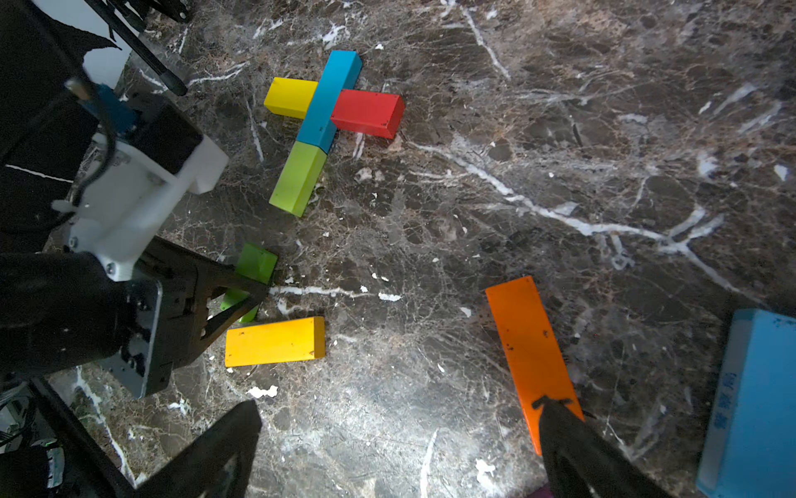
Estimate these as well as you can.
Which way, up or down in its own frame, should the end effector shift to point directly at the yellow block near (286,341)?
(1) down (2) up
1
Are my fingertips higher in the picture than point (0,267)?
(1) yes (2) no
2
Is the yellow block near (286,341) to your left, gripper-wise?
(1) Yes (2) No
1
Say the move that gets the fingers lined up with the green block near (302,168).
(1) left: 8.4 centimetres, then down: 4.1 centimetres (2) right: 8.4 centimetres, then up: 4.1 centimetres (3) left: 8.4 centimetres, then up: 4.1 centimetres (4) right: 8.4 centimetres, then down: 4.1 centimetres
3
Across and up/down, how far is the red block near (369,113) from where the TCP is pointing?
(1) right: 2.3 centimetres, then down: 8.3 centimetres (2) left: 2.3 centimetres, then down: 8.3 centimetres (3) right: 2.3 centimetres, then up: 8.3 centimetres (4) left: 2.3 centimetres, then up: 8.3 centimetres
4
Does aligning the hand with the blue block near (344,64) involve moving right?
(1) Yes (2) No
2
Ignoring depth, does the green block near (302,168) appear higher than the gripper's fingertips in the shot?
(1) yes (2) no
1
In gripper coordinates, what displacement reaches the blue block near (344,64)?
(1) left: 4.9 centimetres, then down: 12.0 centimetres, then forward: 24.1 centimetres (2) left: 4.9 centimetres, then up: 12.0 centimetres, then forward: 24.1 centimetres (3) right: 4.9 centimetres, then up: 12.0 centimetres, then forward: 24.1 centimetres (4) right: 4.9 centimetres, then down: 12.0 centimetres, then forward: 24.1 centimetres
2
